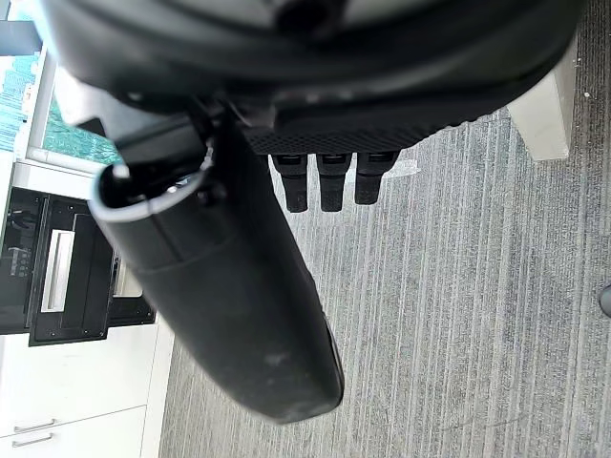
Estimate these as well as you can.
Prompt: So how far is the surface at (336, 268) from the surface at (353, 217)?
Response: About 19.1 centimeters

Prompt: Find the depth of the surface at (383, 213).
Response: About 89.6 centimeters

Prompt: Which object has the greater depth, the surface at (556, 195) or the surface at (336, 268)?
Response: The surface at (336, 268)

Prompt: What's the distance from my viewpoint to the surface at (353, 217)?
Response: About 98.0 centimeters

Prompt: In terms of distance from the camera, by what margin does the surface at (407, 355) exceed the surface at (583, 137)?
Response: About 21.7 centimeters

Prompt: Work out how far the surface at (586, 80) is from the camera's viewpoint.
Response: About 55.6 centimeters

